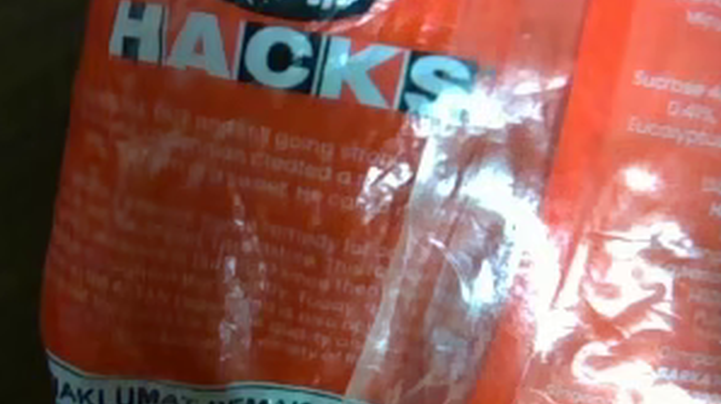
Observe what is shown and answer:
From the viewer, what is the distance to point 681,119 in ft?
0.27

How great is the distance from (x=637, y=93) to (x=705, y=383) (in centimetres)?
3.2

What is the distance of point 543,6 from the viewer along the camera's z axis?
7.7 centimetres

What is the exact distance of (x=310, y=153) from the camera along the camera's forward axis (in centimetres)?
7.3

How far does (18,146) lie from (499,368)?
0.06 meters

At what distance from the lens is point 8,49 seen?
0.09m

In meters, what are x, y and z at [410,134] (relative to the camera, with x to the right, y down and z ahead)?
(0.004, -0.006, 0.075)

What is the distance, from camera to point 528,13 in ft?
0.25

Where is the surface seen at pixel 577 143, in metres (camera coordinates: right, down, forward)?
(0.020, -0.005, 0.079)

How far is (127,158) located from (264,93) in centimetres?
1.5

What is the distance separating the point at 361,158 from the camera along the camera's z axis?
0.244ft

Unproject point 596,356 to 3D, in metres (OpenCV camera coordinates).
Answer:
(0.023, 0.016, 0.084)

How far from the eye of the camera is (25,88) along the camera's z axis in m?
0.09

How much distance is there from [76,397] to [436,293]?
39 mm

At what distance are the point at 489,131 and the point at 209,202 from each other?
0.03m

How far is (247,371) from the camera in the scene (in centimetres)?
7.8

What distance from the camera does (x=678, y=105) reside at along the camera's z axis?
8.1cm

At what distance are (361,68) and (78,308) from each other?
37 mm
